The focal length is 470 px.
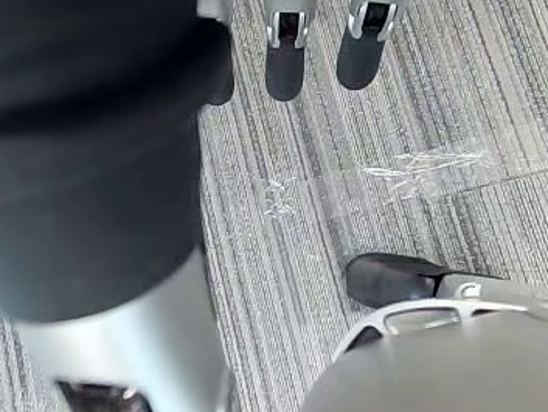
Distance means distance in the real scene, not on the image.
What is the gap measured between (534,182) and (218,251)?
15.30 inches

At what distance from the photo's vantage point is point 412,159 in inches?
22.70

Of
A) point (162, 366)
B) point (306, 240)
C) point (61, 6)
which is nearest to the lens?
point (61, 6)

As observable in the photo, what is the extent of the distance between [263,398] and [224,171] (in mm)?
297

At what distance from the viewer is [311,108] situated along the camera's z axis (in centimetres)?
60.3

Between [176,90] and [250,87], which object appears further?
[250,87]

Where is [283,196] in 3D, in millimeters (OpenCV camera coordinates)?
(11, -13, 612)

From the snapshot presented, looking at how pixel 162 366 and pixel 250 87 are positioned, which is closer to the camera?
pixel 162 366

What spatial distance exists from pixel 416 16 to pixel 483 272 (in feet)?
1.030

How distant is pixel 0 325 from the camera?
0.705m

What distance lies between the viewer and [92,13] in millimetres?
42

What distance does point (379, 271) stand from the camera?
21.51 inches

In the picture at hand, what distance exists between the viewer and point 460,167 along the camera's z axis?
567 mm

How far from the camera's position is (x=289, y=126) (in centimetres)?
61.0

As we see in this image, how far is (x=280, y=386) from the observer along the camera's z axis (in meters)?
0.616

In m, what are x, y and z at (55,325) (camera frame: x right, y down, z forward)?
(-0.029, 0.016, 0.062)

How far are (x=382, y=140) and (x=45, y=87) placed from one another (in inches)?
22.30

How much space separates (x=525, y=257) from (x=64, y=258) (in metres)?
0.592

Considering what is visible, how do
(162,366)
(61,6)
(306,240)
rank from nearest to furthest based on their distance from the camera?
(61,6) → (162,366) → (306,240)

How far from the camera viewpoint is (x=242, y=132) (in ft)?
2.057

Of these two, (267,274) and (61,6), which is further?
(267,274)

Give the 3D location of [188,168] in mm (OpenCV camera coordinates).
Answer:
(-11, -5, 59)

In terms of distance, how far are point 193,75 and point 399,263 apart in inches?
20.48
